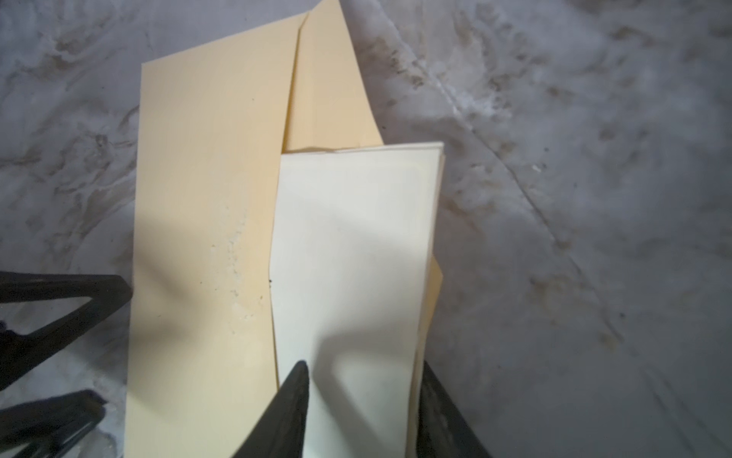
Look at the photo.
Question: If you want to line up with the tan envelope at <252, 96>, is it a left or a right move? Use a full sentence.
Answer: In the photo, the tan envelope at <252, 96> is found to the left of the gripper.

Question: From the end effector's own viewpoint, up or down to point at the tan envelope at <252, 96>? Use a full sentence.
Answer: As shown by the wrist cam, the gripper reaches the tan envelope at <252, 96> in aim by moving up.

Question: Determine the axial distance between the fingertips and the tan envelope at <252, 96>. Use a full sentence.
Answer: Projected onto the approach axis, the distance from the fingertips to the tan envelope at <252, 96> comes to 3.0 inches.

